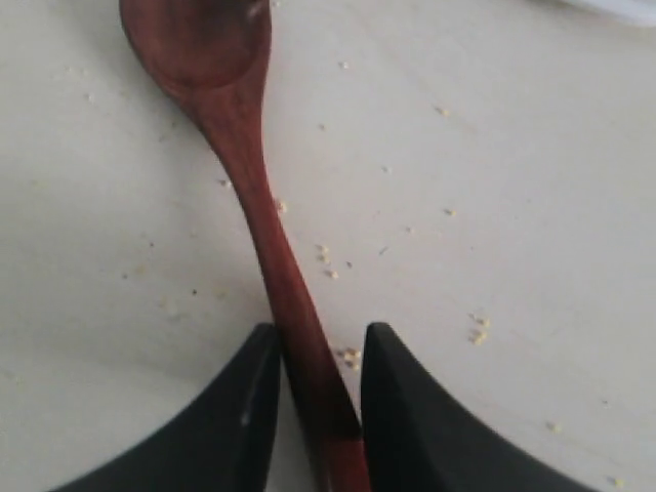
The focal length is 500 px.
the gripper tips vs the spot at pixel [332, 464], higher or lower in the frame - higher
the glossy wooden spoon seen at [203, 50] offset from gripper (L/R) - 3.3 centimeters to the left
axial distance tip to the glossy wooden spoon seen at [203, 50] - 4.7 centimeters
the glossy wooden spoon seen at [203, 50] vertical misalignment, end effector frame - 6.8 centimeters up
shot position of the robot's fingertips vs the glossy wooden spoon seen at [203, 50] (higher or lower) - lower
